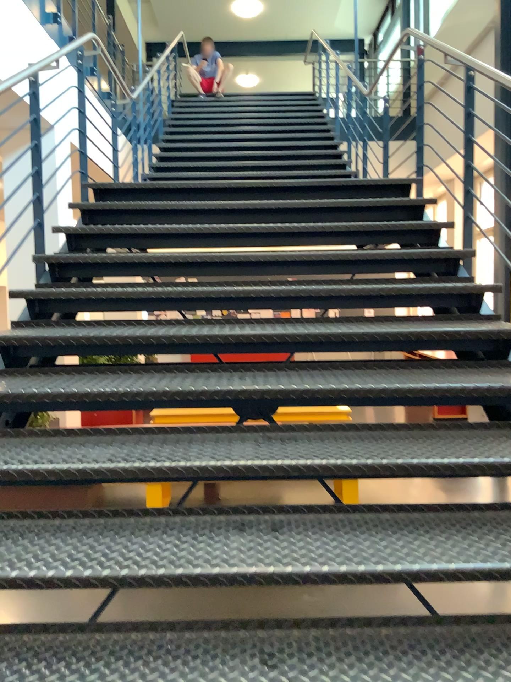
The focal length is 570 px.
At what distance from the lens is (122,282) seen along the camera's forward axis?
8.41 ft

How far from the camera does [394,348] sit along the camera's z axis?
2221mm

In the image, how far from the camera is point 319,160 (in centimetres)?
409

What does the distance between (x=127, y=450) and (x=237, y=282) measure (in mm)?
1118

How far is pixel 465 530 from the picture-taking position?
4.99 feet

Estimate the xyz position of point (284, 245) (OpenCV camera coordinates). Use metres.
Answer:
(0.17, -0.49, 3.12)

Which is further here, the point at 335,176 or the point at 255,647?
the point at 335,176

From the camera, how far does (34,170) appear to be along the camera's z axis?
9.56ft

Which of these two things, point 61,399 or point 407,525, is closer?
point 407,525

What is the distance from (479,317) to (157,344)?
138 centimetres

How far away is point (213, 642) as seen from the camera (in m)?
1.37

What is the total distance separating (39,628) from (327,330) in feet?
4.61

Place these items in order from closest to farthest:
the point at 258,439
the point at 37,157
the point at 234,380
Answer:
the point at 258,439 → the point at 234,380 → the point at 37,157

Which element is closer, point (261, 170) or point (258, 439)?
point (258, 439)

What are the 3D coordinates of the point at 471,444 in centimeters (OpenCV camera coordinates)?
(66, 34, 174)

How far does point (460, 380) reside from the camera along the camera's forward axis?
1902mm

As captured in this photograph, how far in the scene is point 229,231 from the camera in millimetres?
3225

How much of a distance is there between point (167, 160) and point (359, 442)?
2892mm

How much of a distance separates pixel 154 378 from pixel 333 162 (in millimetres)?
2604

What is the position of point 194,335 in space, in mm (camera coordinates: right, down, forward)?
(-238, 9, 2248)

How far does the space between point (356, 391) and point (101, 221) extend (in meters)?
1.94

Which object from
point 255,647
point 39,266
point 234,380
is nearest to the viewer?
point 255,647

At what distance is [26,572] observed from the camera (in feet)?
4.49
